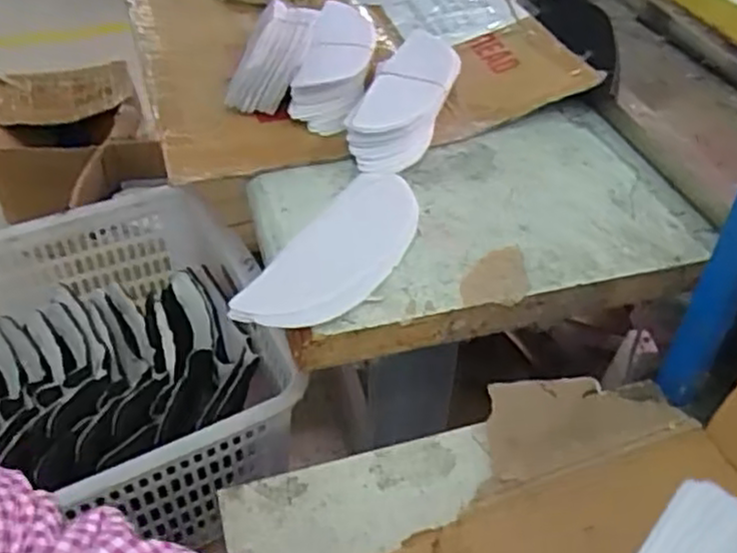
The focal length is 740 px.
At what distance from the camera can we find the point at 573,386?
58.4 centimetres

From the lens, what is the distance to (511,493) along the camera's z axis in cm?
53.9

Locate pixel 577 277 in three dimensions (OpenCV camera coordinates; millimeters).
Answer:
(179, 0, 635)

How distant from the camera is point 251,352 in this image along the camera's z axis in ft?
2.841

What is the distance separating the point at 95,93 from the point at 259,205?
1.247 m

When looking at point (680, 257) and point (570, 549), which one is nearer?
point (570, 549)

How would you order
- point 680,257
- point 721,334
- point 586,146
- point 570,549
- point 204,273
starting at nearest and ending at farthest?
point 570,549
point 721,334
point 680,257
point 586,146
point 204,273

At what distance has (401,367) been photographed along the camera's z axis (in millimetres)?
997

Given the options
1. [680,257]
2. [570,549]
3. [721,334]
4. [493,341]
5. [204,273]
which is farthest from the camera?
[493,341]

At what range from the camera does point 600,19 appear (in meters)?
0.845

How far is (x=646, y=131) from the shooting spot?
2.541 feet

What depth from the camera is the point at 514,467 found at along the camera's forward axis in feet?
1.809

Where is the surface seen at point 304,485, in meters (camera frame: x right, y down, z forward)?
(-0.048, 0.156, 0.555)

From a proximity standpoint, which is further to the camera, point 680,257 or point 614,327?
point 614,327

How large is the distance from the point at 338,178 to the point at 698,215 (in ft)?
1.161

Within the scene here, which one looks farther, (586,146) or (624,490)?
(586,146)

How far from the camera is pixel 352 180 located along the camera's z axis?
74.2 centimetres

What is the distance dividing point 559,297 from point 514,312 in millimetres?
42

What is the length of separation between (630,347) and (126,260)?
79.3 centimetres

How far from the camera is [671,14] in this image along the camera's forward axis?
3.194ft

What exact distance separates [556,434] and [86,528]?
13.93 inches

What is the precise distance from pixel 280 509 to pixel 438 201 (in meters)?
0.329

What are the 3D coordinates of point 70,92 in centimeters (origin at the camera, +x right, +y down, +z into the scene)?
(-70.5, -43.5, 175.2)
